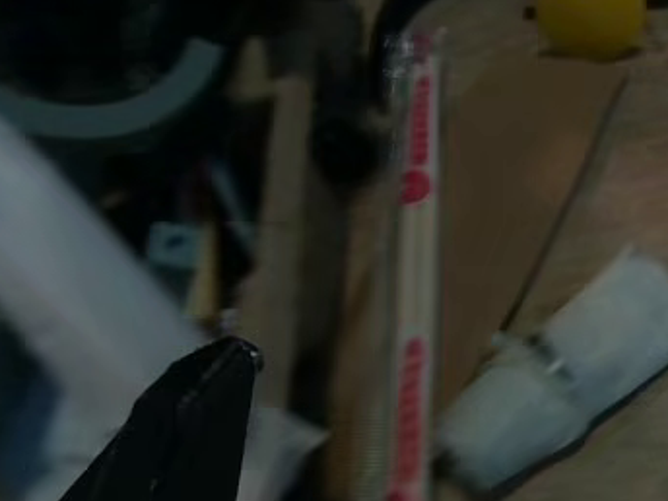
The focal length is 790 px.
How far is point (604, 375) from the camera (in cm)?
17.3
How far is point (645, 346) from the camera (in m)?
0.18
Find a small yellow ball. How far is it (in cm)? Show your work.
Position in the image: (589, 0)
Opposite edges: (536, 7), (645, 7)
Span in the image = 645 - 536 = 109 px
Actual span ≈ 3.3 cm
Depth = focal length × actual span / span in the image = 790 × 3.3 / 109 = 23.9 cm
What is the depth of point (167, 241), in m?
0.19
